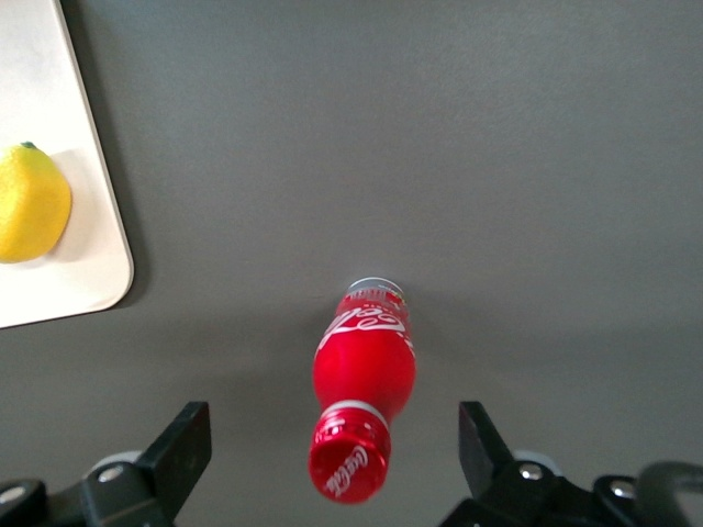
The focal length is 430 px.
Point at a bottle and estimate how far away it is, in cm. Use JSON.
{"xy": [365, 357], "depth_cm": 17.8}
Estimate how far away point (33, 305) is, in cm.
33.2
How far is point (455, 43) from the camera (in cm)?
28.2
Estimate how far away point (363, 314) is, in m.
0.21
